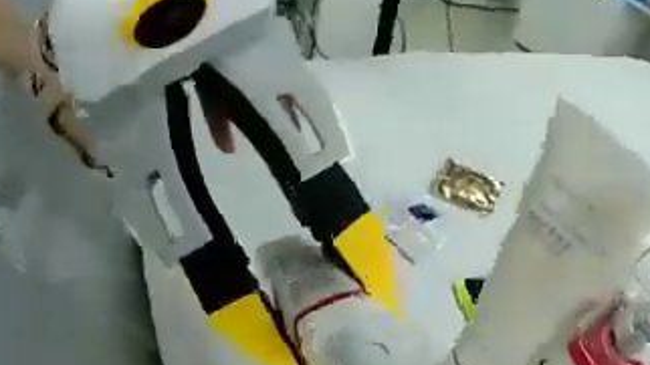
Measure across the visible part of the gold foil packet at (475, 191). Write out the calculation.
Real size ≈ 6.4 cm
Edge pixels: (436, 174), (497, 201)
Size in the image = √((497 - 436)² + (201 - 174)²) = 67 px
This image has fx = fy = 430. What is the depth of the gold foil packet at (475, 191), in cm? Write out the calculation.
Distance = focal length · real size / size in the image = 430 · 6.4 / 67 = 41.1 cm
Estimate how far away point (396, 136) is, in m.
0.447
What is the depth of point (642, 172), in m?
0.122
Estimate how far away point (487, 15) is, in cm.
337.2
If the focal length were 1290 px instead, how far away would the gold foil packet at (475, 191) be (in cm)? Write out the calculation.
Distance = focal length · real size / size in the image = 1290 · 6.4 / 67 = 123.2 cm
